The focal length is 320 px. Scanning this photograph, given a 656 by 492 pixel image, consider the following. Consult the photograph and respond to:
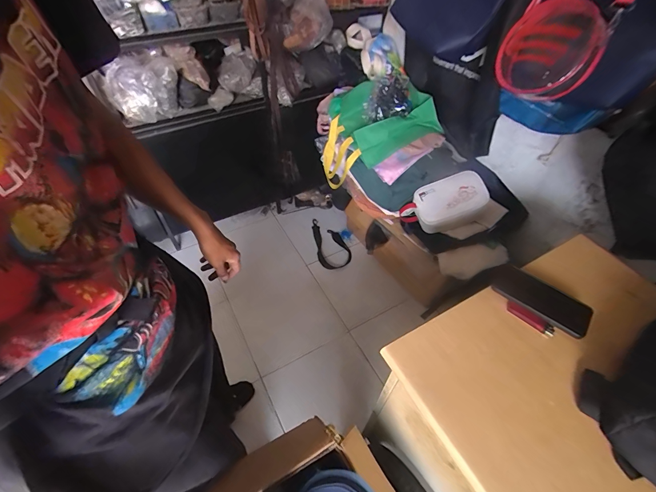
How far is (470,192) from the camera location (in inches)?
43.40

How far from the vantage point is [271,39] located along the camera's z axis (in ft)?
3.789

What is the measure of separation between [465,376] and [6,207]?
593mm

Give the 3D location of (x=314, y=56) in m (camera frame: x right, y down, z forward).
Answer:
(-0.056, -0.776, 1.329)

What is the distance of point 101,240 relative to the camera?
321mm

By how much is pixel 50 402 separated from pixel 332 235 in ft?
4.795

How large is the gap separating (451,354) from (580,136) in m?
0.687

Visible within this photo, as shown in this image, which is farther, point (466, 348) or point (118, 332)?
point (466, 348)

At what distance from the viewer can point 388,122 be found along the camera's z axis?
120.8 centimetres

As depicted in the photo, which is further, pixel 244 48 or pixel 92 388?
pixel 244 48

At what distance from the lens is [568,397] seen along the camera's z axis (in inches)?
19.96

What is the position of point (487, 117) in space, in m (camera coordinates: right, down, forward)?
(0.467, -0.375, 0.943)

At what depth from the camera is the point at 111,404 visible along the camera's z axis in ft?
1.014

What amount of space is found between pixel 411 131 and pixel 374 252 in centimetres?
56.3

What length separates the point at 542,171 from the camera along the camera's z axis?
3.392 ft

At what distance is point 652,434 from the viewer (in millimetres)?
406

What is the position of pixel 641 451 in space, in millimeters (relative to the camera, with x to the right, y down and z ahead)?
(416, 273, 424)

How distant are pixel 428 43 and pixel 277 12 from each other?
516 millimetres

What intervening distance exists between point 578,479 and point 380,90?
4.121 feet

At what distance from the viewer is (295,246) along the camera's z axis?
165.7 centimetres

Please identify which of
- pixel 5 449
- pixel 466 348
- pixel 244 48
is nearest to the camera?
pixel 5 449

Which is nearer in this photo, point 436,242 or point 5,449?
point 5,449

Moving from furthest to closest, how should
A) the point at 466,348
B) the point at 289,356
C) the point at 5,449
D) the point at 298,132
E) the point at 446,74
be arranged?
the point at 298,132, the point at 289,356, the point at 446,74, the point at 466,348, the point at 5,449
